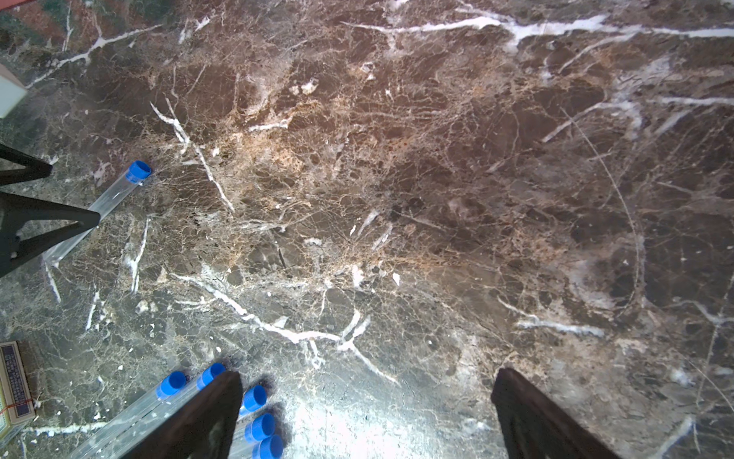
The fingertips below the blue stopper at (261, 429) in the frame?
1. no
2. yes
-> 1
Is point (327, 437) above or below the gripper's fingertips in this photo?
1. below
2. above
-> 1
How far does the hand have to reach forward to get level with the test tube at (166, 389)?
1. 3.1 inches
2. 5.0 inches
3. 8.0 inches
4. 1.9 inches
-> 1
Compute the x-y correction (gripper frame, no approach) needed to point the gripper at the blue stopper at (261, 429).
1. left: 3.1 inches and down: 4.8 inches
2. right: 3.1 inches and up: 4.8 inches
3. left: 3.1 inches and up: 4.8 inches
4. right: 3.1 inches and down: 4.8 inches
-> 1
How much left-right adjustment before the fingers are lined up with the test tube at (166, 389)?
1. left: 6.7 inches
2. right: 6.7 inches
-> 1
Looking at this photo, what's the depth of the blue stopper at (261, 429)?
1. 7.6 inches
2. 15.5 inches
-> 1
